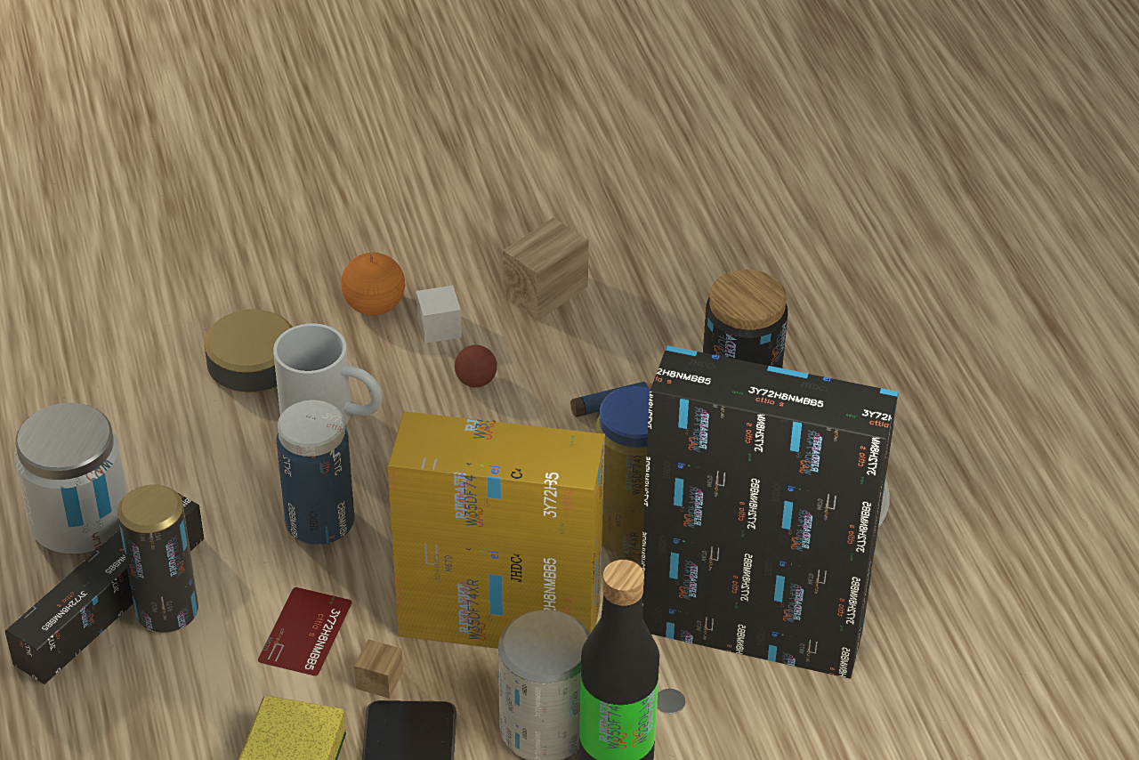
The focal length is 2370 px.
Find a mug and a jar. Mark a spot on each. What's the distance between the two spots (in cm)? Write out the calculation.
Mug: pixel (319, 370), depth ≈ 211.1 cm
Jar: pixel (747, 318), depth ≈ 211.4 cm
Difference in the image plane ≈ 38.4 cm
Depth difference = 211.4 − 211.1 = 0.3 cm
Straight-line distance = √(difference in the image plane² + depth difference²) = √(38.4² + 0.3²) = 38.4 cm
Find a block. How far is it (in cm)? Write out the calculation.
Position in the image: (545, 269)
Opposite edges: (504, 296), (588, 240)
Span in the image = √((588 − 504)² + (296 − 240)²) = 101 px
Physical span ≈ 9.9 cm
Depth = focal length × physical span / span in the image = 2370 × 9.9 / 101 = 232.3 cm
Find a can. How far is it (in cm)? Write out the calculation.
Position in the image: (244, 350)
Opposite edges: (204, 338), (273, 357)
Span in the image = √((273 − 204)² + (357 − 338)²) = 72 px
Physical span ≈ 6.9 cm
Depth = focal length × physical span / span in the image = 2370 × 6.9 / 72 = 227.1 cm
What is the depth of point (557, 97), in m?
2.54
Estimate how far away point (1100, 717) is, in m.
1.95
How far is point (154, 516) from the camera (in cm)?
191.3
